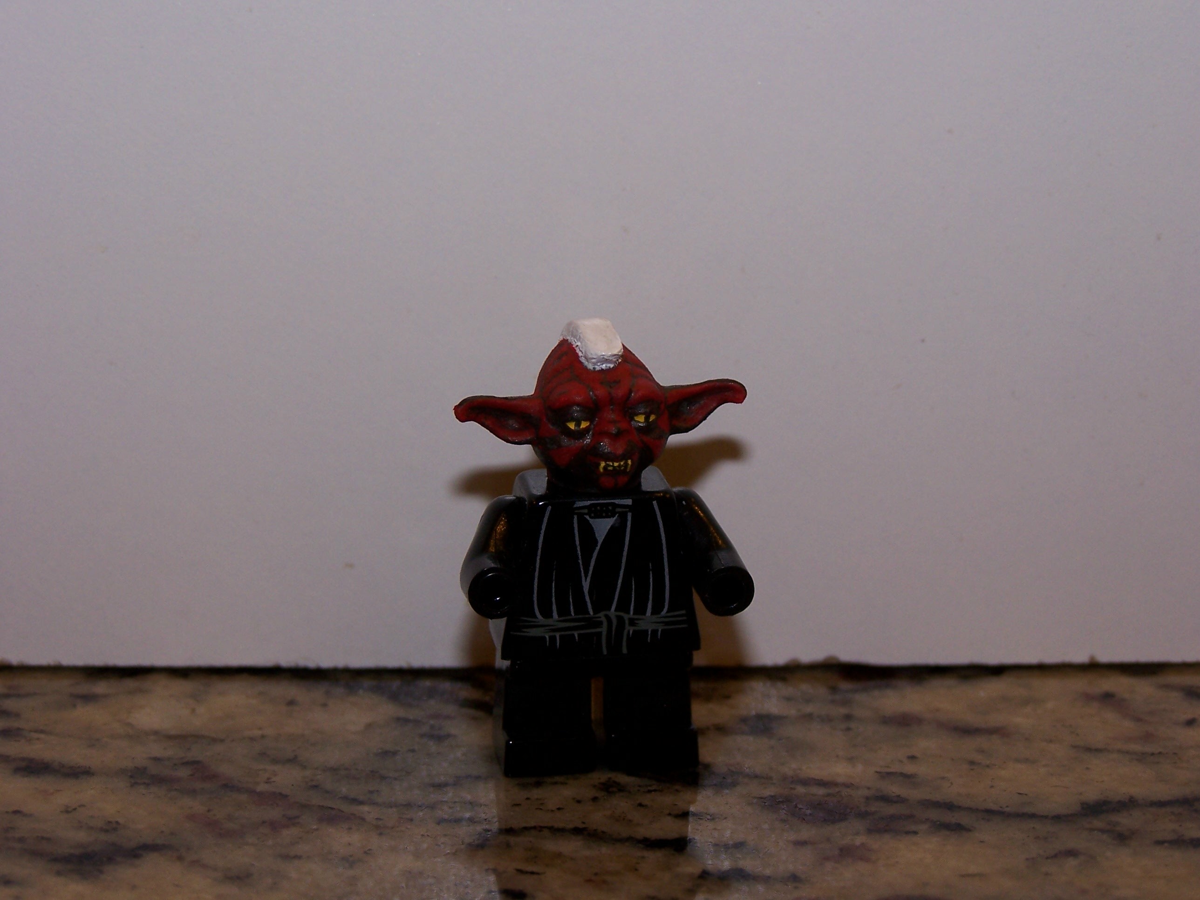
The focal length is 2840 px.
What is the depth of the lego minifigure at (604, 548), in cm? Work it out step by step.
Edges: (595, 319), (615, 767)
Real size ≈ 3.5 cm
Size in the image = √((615 - 595)² + (767 - 319)²) = 448 px
Depth = focal length × real size / size in the image = 2840 × 3.5 / 448 = 22.2 cm
